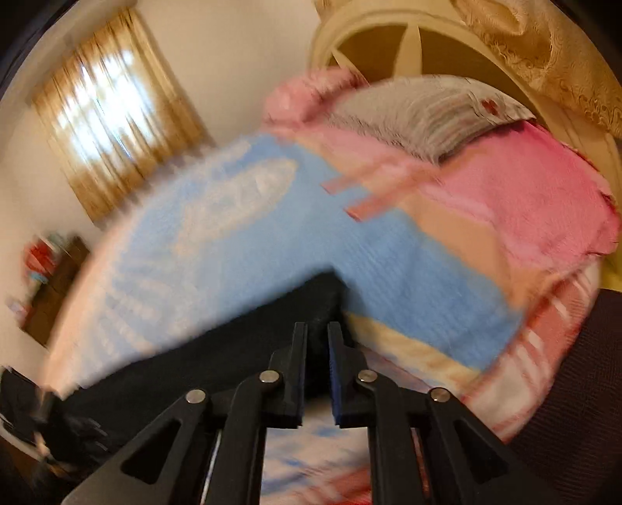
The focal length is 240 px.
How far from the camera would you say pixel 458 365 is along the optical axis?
0.11 m

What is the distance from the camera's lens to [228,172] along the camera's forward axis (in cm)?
75.2

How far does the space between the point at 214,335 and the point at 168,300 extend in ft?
0.61

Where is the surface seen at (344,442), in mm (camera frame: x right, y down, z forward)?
(17, 100, 109)

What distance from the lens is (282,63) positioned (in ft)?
5.19

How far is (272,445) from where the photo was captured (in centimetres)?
12.6

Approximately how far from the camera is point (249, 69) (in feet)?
5.14

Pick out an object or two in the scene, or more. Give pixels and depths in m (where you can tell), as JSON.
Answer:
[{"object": "black pants", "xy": [194, 349], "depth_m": 0.240}, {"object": "curtained window", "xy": [113, 116]}]

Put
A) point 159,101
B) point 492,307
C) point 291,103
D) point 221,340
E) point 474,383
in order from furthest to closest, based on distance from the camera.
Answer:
1. point 159,101
2. point 291,103
3. point 221,340
4. point 492,307
5. point 474,383

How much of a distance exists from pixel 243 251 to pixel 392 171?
263 mm

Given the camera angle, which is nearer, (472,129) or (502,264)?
(502,264)

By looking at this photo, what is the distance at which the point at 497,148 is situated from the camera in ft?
0.94

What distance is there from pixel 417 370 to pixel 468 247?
11.0 cm

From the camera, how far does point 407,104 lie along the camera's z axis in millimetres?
382

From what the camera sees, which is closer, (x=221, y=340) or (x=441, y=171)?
(x=221, y=340)

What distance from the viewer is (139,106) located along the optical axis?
4.391 ft

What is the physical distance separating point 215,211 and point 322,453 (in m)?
0.55

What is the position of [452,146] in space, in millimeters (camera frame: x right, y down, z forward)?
(232, -202, 311)
